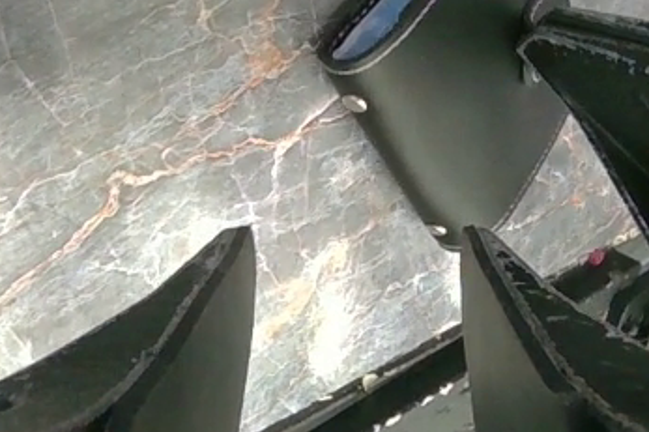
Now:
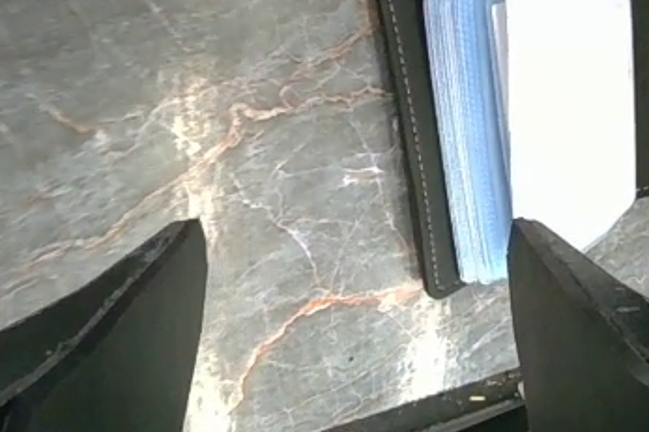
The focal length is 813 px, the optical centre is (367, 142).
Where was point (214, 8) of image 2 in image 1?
[95, 76]
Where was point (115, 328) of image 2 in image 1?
on the gripper
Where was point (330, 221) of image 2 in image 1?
hidden
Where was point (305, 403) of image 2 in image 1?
out of view
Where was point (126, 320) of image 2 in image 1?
on the gripper
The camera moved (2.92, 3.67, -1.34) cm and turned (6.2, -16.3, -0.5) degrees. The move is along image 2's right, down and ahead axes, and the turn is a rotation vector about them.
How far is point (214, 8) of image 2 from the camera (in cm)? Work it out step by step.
Same point in image 1: (95, 76)
Lens distortion: small
With the camera's turn undone = (95, 76) rotated by (-6.2, 16.3, 0.5) degrees = (337, 165)
Parallax in y = 165 − 8 = 157 px
Pixels from centre = 165 − 142 = 23 px
Depth = (focal length × move down − pixels from centre × move ahead) / parallax = (813 × 3.67 − 23 × (-1.34)) / 157 = (2983.71 − (-30.82)) / 157 = 3014.53 / 157 = 19.2 cm
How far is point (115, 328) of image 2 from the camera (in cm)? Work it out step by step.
Same point in image 1: it moves with the camera, so can't triangulate
Depth ≈ 9.4 cm
